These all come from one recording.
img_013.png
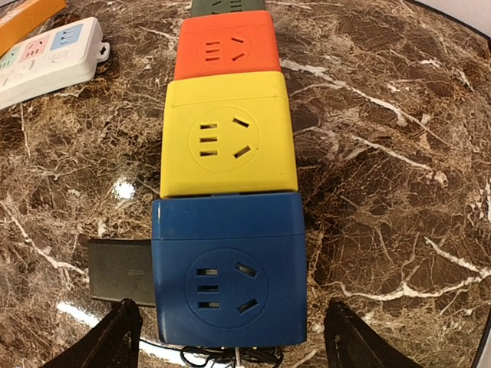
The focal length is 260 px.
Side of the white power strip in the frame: left.
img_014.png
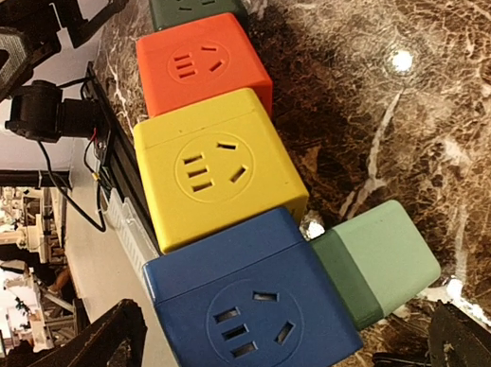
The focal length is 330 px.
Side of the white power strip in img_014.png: left.
